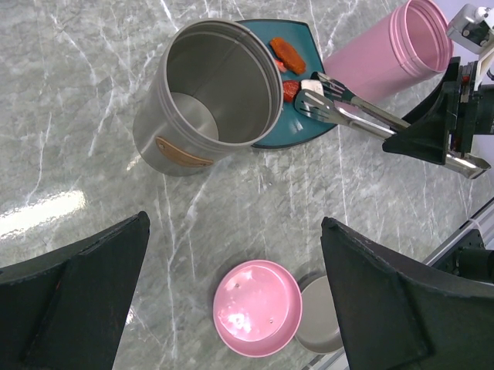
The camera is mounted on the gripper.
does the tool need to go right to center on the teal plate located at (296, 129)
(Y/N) Y
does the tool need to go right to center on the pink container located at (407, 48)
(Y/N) Y
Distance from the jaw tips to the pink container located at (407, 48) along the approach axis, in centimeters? approx. 30.7 cm
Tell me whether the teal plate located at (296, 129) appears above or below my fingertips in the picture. above
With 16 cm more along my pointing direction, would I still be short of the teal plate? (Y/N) Y
